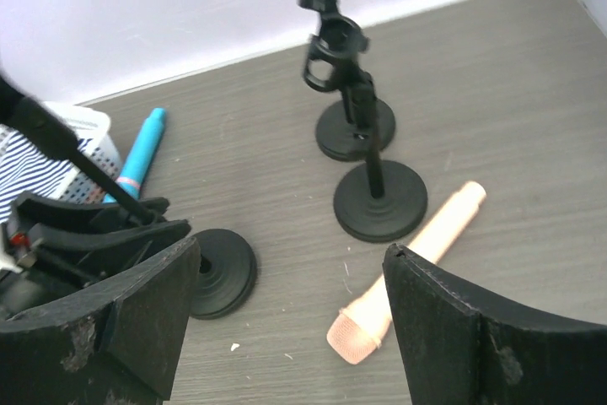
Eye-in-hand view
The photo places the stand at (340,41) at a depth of 26.6 cm.
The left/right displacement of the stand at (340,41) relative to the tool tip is 3.5 cm to the right.
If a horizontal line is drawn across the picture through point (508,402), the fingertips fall above it.
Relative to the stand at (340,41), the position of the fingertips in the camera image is lower.
